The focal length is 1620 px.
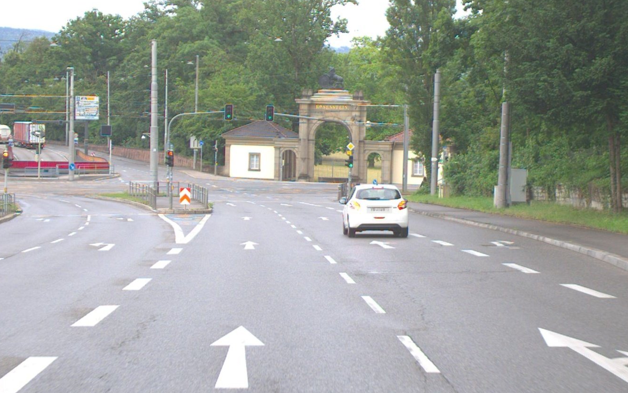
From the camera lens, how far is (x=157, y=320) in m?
18.4

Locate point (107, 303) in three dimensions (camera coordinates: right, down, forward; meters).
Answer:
(-2.72, 1.39, 21.28)

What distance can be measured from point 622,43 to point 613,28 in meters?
0.90

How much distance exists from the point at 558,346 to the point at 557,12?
35.9m

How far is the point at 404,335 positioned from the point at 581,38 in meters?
34.5

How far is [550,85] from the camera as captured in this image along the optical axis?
4955cm

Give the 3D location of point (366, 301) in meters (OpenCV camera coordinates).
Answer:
(0.70, 1.40, 21.56)

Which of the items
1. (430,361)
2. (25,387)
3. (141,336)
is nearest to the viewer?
(25,387)

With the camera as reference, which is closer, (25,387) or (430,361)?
(25,387)

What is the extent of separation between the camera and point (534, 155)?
78.3 metres

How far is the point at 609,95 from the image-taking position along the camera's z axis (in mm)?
50621

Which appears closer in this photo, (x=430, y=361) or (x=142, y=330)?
(x=430, y=361)

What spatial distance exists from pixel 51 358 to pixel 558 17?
1468 inches

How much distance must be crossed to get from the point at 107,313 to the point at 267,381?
22.5 feet

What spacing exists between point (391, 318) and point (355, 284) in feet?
22.3

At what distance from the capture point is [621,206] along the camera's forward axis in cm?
5624

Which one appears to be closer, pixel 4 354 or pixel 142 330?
pixel 4 354

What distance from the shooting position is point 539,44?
171 feet

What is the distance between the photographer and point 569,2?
5033cm

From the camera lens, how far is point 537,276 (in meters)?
28.1

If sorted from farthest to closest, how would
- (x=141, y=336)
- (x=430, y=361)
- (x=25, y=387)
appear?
(x=141, y=336) > (x=430, y=361) > (x=25, y=387)

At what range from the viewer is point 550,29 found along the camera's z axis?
50397 mm

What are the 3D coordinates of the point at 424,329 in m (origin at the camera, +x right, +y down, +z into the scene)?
(1.20, 1.43, 17.52)
